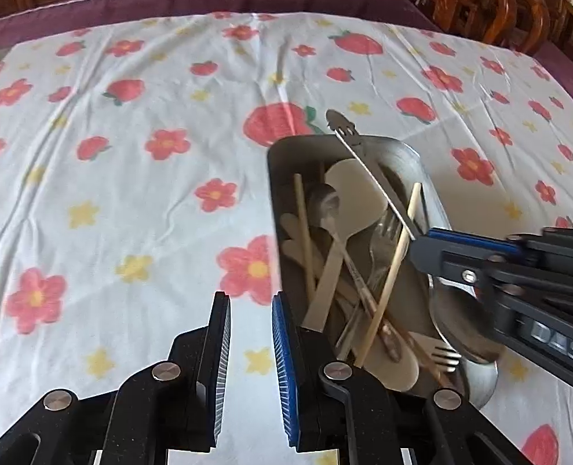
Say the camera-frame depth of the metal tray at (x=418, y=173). Around 25.6 centimeters.
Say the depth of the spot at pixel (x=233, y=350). Around 21.7 centimeters.
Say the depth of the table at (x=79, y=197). Around 27.0 centimeters.
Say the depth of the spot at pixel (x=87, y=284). Around 22.8 centimeters.
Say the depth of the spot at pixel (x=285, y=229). Around 24.8 centimeters.
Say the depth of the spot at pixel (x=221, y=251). Around 25.7 centimeters.
